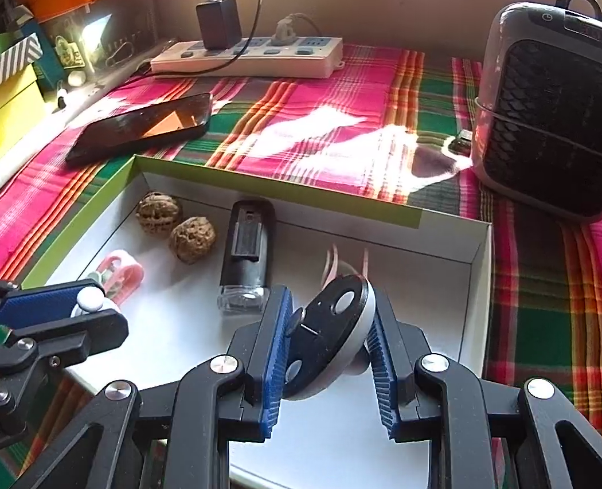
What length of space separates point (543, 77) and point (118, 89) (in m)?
0.50

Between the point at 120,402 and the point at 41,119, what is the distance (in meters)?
0.54

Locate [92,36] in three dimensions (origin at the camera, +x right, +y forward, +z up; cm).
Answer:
(-34.1, 41.5, 31.5)

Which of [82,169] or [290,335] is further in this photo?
[82,169]

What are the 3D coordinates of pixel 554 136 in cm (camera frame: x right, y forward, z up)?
(14.5, 15.8, 5.9)

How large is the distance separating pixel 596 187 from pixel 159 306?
272 mm

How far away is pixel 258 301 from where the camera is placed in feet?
0.57

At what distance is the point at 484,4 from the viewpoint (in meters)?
0.33

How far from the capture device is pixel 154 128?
30.2cm

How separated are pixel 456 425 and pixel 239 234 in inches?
6.02

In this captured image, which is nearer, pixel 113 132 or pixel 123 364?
pixel 123 364

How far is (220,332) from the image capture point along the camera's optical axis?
7.07 inches

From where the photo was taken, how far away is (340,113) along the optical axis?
0.987 ft

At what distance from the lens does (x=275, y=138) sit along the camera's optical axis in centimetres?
28.3

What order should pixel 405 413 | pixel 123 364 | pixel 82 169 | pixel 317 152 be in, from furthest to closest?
pixel 82 169, pixel 317 152, pixel 123 364, pixel 405 413

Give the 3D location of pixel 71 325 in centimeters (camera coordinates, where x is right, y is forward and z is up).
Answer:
(-9.1, 11.6, -3.4)

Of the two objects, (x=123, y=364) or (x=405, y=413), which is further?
(x=123, y=364)

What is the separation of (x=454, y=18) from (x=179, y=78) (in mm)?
375

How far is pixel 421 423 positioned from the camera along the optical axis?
0.224 feet

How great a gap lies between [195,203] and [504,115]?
0.21m

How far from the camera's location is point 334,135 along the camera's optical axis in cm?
27.9

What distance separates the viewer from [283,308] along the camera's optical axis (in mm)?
108

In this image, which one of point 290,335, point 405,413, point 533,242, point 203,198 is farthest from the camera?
point 203,198
